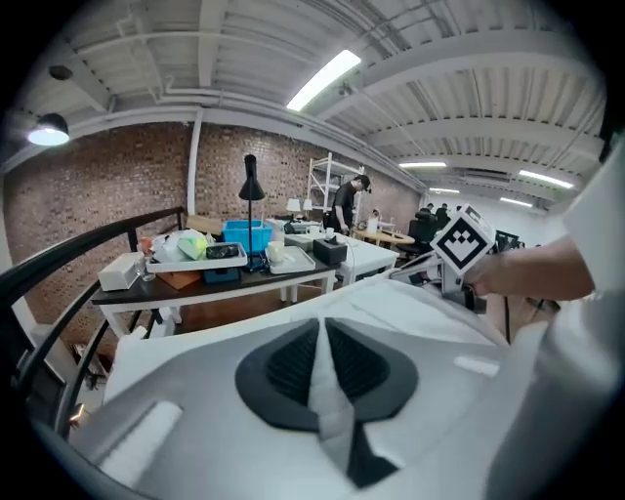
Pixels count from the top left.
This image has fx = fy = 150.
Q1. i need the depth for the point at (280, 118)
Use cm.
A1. Maybe 222.1cm.

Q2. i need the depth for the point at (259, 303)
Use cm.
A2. Maybe 150.4cm.

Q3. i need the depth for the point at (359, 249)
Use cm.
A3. Maybe 113.6cm.

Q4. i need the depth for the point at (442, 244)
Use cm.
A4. Maybe 17.4cm.

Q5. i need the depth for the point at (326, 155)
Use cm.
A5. Maybe 302.7cm.

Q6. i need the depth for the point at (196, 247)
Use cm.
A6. Maybe 46.1cm.

